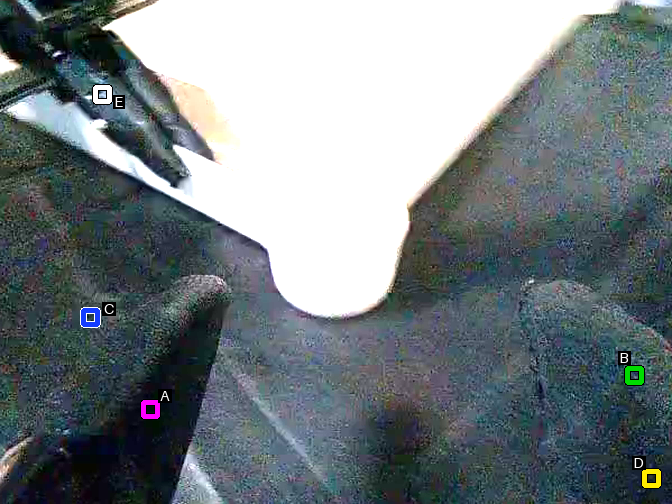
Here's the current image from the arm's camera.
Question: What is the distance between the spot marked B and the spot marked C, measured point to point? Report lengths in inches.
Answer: 8 in

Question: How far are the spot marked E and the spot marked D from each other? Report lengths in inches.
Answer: 9 in

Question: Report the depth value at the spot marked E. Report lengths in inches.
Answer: 8 in

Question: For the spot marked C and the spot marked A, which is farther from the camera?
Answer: the spot marked C

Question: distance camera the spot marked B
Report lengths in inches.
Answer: 3 in

